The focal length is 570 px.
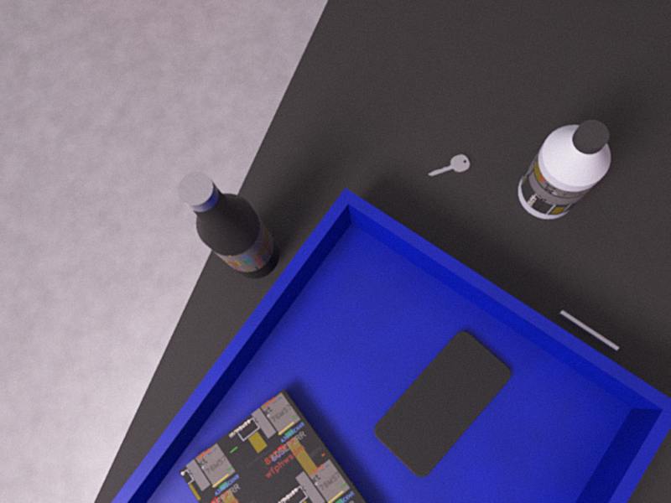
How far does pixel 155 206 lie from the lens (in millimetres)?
1686

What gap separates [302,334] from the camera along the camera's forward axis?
2.186 ft

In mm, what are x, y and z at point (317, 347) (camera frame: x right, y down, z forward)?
(-21, 112, 661)

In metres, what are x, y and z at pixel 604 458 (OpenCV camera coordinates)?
(0.285, 0.219, 0.601)

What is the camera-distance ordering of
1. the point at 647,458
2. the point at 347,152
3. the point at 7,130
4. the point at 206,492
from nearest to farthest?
the point at 647,458, the point at 206,492, the point at 347,152, the point at 7,130

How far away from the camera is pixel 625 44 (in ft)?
2.385

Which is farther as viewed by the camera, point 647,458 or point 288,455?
point 288,455

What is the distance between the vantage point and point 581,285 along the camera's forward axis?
0.656m

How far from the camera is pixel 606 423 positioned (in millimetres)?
615

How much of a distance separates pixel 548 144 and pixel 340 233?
248 mm

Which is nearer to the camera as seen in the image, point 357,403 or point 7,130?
point 357,403

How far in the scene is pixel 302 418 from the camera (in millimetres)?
619

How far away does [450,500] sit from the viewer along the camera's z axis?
60.8 cm

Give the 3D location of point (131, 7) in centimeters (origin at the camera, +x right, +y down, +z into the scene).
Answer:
(-67.4, -80.4, 187.1)

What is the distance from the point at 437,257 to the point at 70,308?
135.6 centimetres

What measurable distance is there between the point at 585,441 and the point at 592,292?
0.165 meters

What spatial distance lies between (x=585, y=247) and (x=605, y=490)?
0.265 metres

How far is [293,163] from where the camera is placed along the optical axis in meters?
0.725

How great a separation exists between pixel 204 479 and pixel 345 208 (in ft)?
1.080

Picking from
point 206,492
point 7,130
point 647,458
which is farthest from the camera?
point 7,130

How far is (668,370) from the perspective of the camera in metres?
0.626

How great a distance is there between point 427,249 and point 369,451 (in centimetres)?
23.3
